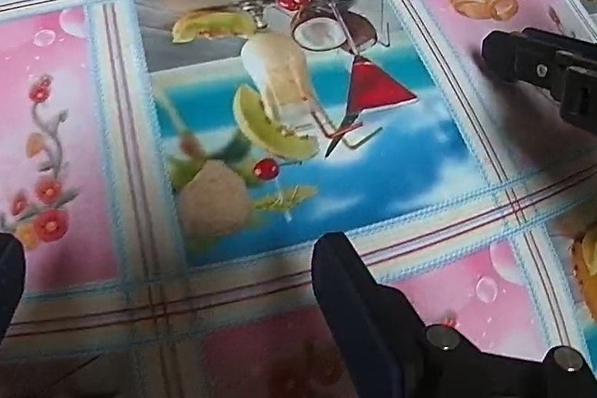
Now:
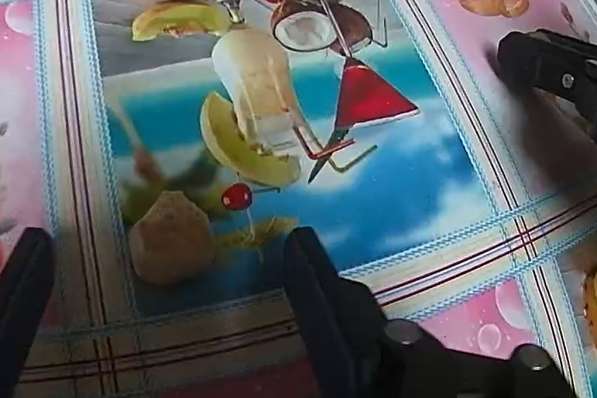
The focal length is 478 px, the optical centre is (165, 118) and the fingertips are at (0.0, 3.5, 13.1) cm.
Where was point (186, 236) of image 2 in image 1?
[225, 200]
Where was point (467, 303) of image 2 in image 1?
[464, 260]
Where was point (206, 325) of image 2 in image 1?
[244, 274]
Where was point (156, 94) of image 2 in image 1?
[195, 86]
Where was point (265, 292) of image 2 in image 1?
[293, 245]
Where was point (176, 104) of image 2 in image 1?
[213, 95]
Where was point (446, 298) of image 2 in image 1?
[445, 254]
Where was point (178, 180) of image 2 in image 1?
[217, 155]
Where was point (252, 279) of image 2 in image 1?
[281, 234]
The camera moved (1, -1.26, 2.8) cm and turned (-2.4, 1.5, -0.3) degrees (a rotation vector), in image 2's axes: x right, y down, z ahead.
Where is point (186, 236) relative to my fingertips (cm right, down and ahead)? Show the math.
Same point in image 1: (225, 200)
Lens distortion: small
Without the rotation = (225, 200) rotated by (2.4, -1.5, 0.3) degrees = (212, 180)
Parallax in y = 180 − 236 = -56 px
Pixels from centre = 180 − 118 = 62 px
Depth = (focal length × move down − pixels from centre × move ahead) ÷ parallax = (478 × (-1.26) − 62 × 2.8) ÷ (-56) = (-602.28 − 173.6) ÷ (-56) = -775.88 ÷ (-56) = 13.9 cm
Right of the camera = (x − centre x) × depth ÷ focal length = (186 − 165) × 13.9 ÷ 478 = 0.6 cm
Down from the camera = (y − centre y) × depth ÷ focal length = (236 − 118) × 13.9 ÷ 478 = 3.4 cm
From the fingertips = (right, down, depth) − fingertips = (0.6, 3.4, 13.9) − (0.0, 3.5, 13.1) = (0.6, -0.1, 0.8) cm
If I closed now, would that point be between the fingertips? maybe
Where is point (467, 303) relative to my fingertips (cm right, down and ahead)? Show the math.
Same point in image 1: (464, 260)
Lens distortion: too large to triangulate
Estimated depth ≈ 11.8 cm
Right of the camera ≈ 9.3 cm
Down from the camera ≈ 5.7 cm
From the fingertips = (right, down, depth) − fingertips = (9.3, 5.7, 11.8) − (0.0, 3.5, 13.1) = (9.3, 2.2, -1.3) cm
If I closed now, would that point be between the fingertips? no
